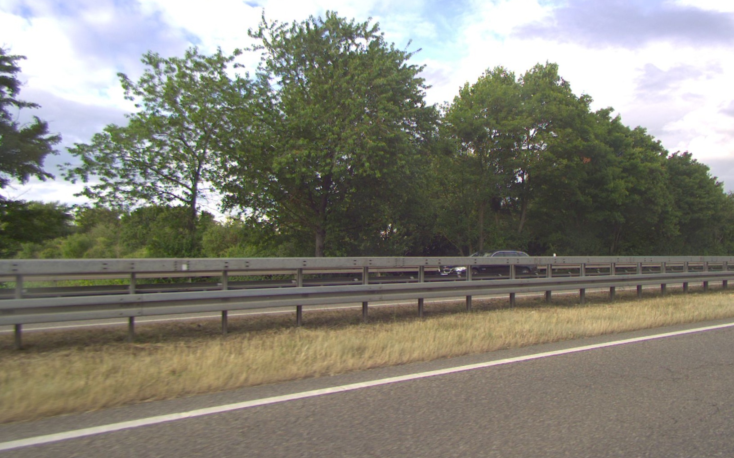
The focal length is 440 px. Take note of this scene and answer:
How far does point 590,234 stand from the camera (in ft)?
102

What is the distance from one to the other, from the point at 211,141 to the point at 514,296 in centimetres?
1265

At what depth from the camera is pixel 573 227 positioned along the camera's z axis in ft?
100

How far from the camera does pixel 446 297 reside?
11310mm

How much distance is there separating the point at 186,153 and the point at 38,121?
22.0ft

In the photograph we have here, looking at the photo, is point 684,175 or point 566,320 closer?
point 566,320

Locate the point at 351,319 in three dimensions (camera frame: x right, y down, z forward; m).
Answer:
(-0.30, 1.69, 8.54)

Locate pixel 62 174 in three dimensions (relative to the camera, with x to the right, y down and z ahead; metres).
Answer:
(-11.49, -1.95, 17.29)

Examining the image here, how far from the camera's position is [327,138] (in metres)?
19.1

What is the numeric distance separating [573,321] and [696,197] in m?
34.6

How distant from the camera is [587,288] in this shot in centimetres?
1352

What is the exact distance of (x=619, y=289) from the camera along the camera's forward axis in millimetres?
13453

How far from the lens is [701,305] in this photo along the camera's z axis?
9716 millimetres

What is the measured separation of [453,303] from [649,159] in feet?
92.0

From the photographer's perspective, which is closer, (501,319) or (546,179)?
(501,319)

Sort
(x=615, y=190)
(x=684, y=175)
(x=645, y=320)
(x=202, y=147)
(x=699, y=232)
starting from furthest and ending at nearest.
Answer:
(x=699, y=232) > (x=684, y=175) > (x=615, y=190) > (x=202, y=147) > (x=645, y=320)

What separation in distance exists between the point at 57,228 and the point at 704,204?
43757 millimetres

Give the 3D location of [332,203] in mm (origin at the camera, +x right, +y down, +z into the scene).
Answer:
(-1592, -1122, 20591)

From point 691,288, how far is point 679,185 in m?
25.5

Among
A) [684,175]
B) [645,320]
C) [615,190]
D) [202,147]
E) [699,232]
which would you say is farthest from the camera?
[699,232]

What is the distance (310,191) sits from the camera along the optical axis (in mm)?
21939

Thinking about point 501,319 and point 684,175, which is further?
point 684,175

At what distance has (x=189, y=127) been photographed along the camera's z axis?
18018mm
